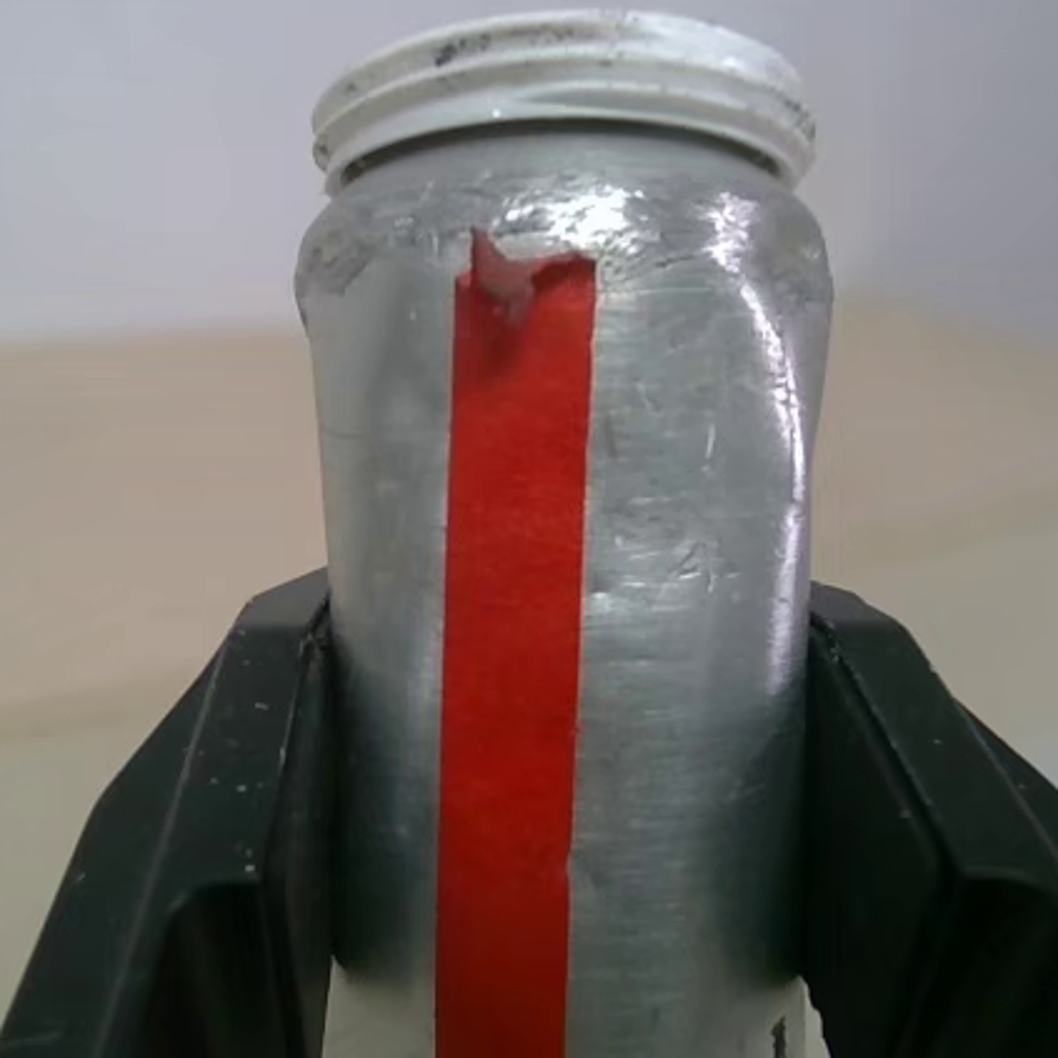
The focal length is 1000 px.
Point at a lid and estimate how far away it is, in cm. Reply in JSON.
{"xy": [599, 63], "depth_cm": 6.8}
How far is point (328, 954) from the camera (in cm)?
7.4
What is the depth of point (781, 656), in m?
0.07
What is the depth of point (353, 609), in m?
0.07
